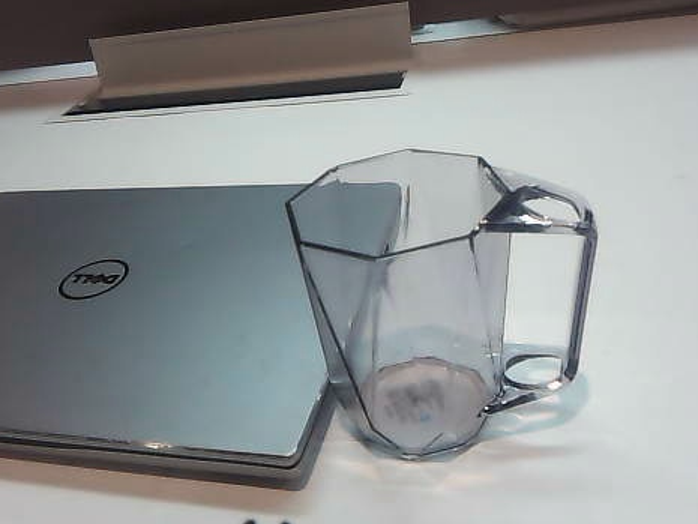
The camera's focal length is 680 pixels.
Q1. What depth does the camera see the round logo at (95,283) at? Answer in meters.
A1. 0.388 meters.

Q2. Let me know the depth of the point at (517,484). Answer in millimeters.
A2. 255 millimeters.

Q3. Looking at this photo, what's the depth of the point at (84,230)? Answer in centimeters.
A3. 44.8 centimeters.

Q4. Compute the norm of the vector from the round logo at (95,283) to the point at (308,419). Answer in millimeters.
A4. 178 millimeters.

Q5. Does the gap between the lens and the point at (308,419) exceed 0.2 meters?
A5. Yes.

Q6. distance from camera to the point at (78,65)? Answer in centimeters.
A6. 84.7 centimeters.

